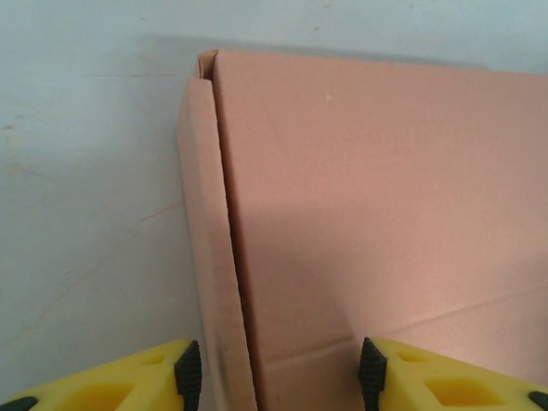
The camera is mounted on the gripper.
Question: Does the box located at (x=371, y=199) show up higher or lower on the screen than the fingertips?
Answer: In the photo, the box located at (x=371, y=199) appears higher than the fingertips.

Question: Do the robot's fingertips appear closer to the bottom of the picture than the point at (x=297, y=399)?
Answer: No.

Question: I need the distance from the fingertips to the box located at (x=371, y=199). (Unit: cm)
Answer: The box is 5.4 cm away.

